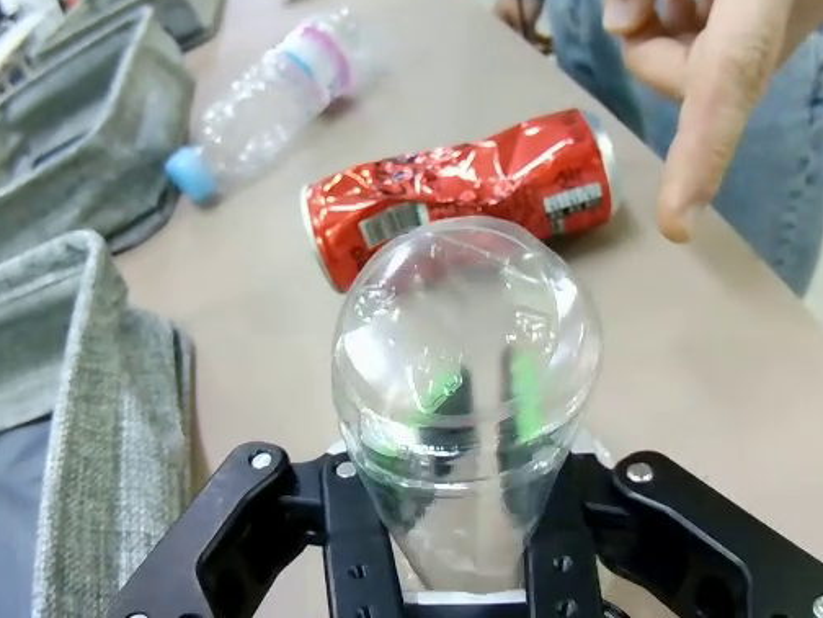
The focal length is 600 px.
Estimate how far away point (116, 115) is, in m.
0.335
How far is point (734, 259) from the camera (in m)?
0.223
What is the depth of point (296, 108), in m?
0.380
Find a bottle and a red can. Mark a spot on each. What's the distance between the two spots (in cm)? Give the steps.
Bottle: at (320, 66), depth ≈ 37.7 cm
Red can: at (541, 175), depth ≈ 22.7 cm
Gap across the image ≈ 14.5 cm
Depth gap = 37.7 − 22.7 = 15.0 cm
Total distance = √(gap across the image² + depth gap²) = √(14.5² + 15.0²) = 20.9 cm
